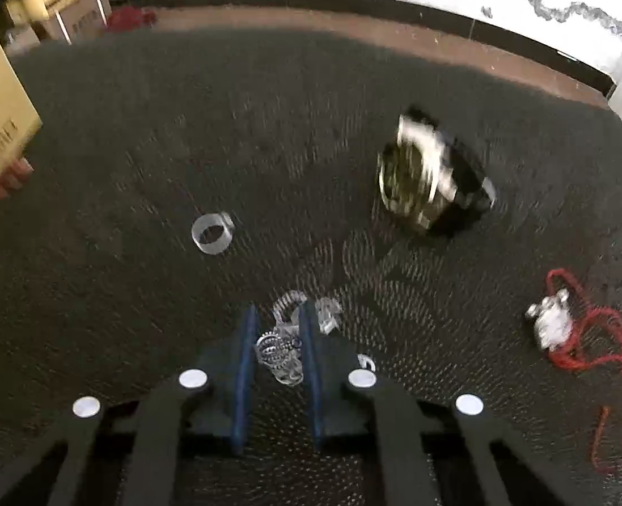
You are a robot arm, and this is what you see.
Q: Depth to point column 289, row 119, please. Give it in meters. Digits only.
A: 0.219
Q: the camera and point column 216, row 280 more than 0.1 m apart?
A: yes
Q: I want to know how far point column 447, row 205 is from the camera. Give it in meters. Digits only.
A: 0.152
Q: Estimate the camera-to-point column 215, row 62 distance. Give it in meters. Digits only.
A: 0.254
